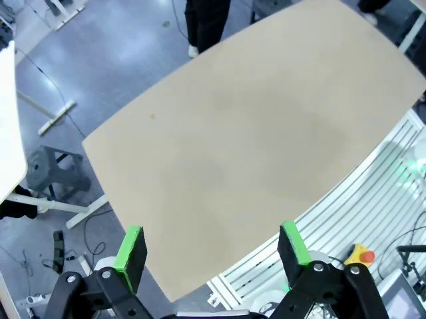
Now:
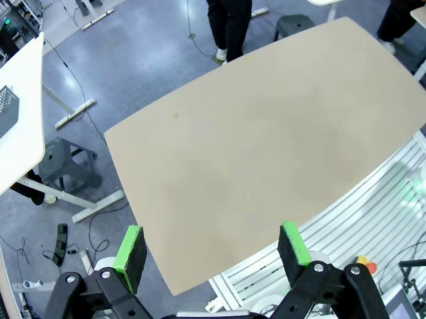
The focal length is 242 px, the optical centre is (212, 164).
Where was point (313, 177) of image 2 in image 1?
[303, 168]
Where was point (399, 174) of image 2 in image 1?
[392, 154]
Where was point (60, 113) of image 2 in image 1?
[42, 119]
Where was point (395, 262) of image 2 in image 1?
[393, 247]
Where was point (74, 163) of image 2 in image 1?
[60, 170]
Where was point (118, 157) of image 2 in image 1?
[99, 166]
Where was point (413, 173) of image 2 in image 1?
[406, 152]
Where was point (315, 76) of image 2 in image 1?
[296, 59]
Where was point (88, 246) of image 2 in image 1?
[85, 250]
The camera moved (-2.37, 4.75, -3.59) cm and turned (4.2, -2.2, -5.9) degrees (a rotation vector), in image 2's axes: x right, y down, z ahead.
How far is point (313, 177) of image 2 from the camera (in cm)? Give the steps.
Match in image 1: (303, 168)
Lens distortion: too large to triangulate
Depth by eye ≈ 65.1 cm
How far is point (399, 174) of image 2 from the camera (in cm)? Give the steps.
Match in image 1: (392, 154)
Lens distortion: too large to triangulate
Depth by eye ≈ 73.0 cm
